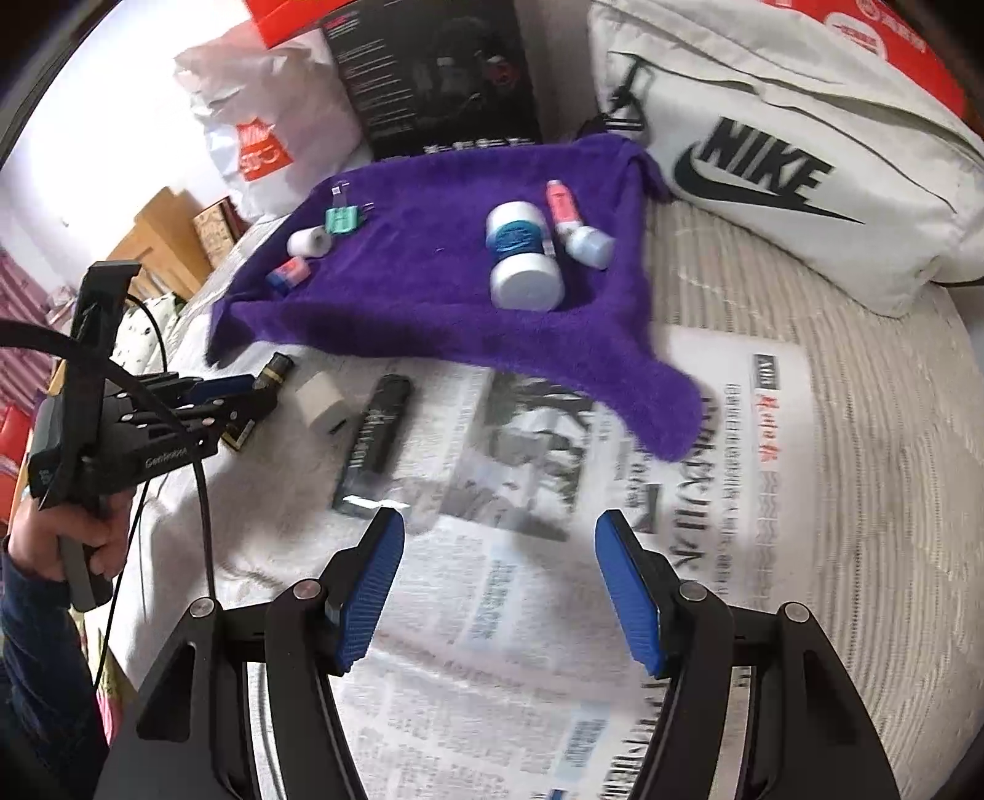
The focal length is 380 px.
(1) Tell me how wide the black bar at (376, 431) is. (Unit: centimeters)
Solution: 2.3 cm
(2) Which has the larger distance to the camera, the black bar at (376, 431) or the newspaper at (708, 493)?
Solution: The black bar
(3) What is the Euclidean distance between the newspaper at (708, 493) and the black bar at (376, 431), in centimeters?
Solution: 16.2 cm
